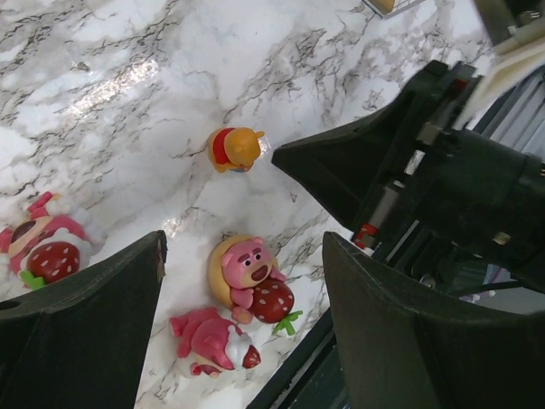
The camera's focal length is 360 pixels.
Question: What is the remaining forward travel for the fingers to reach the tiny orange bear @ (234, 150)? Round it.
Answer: 0.09 m

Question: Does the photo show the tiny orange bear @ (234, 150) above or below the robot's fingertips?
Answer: Above

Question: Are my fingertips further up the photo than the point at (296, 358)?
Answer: Yes

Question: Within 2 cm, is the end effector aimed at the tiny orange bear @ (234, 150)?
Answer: No

